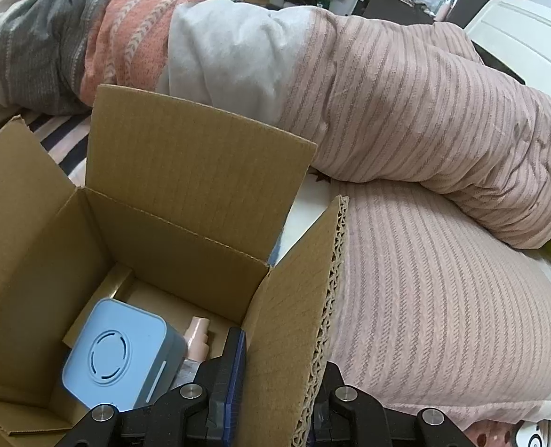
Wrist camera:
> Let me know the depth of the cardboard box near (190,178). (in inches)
5.7 in
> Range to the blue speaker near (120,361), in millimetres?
156 mm
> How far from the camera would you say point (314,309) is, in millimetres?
83 mm
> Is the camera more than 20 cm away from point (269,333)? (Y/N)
N
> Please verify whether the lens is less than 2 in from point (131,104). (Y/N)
N
